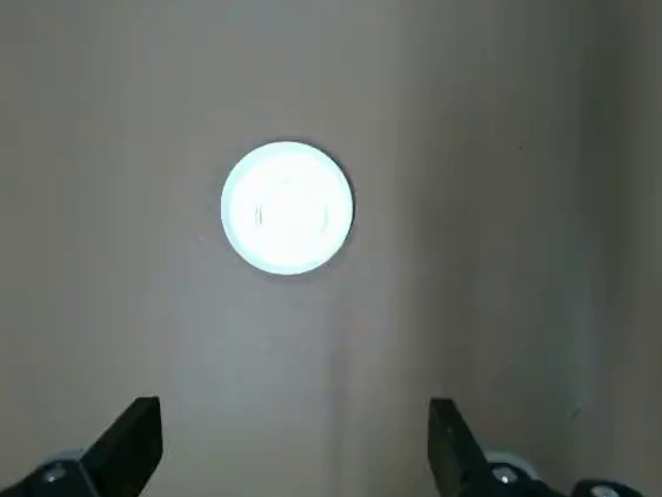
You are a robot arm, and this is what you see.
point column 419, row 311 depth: 66 cm
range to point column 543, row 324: 66 cm
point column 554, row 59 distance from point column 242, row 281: 54 cm
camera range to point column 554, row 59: 64 cm
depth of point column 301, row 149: 64 cm
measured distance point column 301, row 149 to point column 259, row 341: 29 cm
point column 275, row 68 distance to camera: 65 cm
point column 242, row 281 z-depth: 67 cm
